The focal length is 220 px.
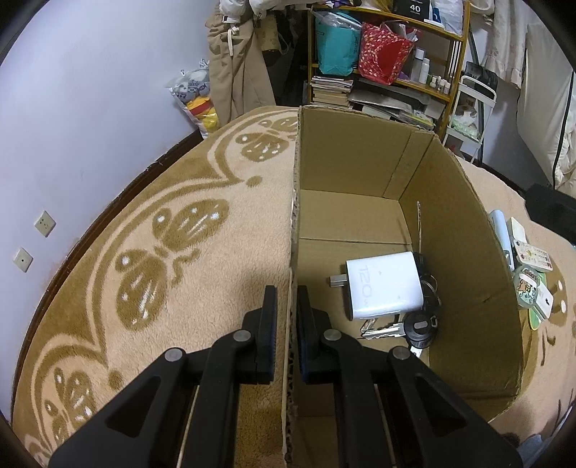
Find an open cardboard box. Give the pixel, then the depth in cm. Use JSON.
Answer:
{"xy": [360, 162], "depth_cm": 21.6}

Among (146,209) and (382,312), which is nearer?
(382,312)

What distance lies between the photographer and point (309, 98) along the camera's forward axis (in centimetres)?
93.0

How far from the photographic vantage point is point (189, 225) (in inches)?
10.22

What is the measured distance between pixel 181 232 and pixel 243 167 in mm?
135

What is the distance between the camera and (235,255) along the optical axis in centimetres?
23.1

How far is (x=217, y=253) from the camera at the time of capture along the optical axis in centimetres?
23.3

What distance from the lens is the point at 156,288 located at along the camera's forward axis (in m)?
0.21

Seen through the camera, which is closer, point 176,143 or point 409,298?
point 409,298

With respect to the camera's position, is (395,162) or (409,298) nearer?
(409,298)

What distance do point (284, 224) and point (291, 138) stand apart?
198 millimetres

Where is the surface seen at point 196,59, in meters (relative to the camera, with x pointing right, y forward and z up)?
(-0.461, 0.815, 0.914)

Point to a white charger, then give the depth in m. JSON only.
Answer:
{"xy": [383, 284], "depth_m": 0.161}

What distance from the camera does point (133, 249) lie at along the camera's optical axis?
0.24 m

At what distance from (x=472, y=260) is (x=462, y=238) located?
0.02 meters

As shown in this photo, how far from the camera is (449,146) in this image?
881 mm

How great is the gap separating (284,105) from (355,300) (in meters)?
1.14

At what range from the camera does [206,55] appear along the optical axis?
84.8 cm

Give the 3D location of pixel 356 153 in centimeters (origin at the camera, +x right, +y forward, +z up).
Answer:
(7.3, 20.7, 8.2)
